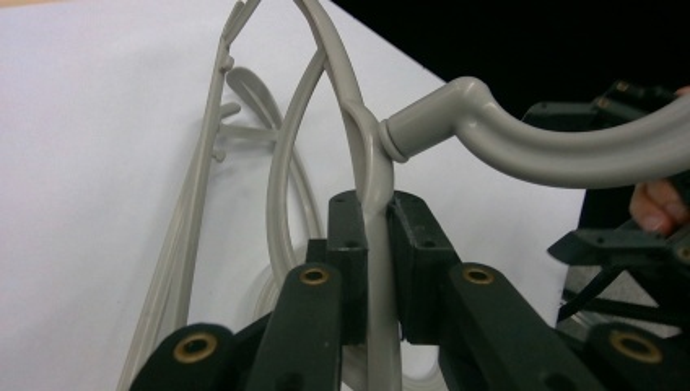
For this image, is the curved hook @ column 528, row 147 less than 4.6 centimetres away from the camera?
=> No
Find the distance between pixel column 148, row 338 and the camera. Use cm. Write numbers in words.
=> Eighteen centimetres
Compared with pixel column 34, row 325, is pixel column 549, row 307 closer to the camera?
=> No
